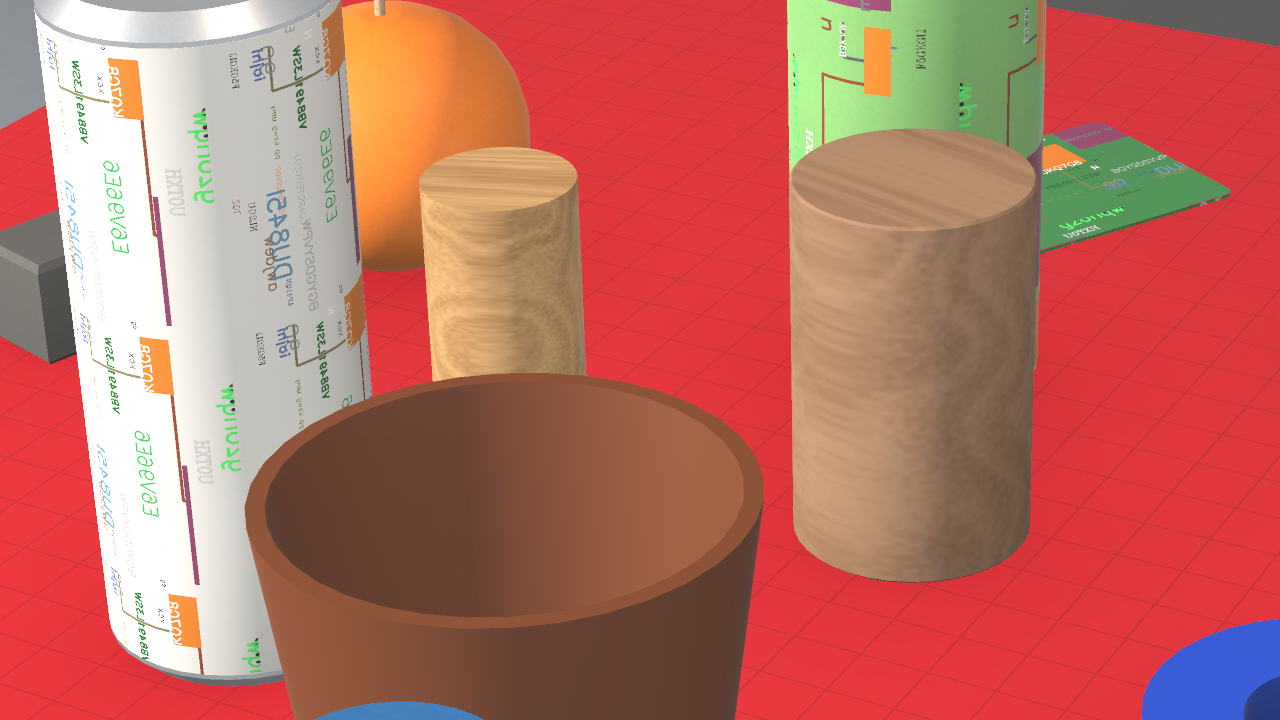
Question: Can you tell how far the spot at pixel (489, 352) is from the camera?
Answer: 611 millimeters

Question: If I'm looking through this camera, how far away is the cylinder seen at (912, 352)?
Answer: 620 millimeters

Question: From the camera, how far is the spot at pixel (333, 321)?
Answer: 593 millimeters

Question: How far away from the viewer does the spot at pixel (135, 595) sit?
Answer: 612 millimeters

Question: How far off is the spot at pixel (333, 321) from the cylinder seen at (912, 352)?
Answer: 109 millimeters

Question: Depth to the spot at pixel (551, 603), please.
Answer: 541 millimeters

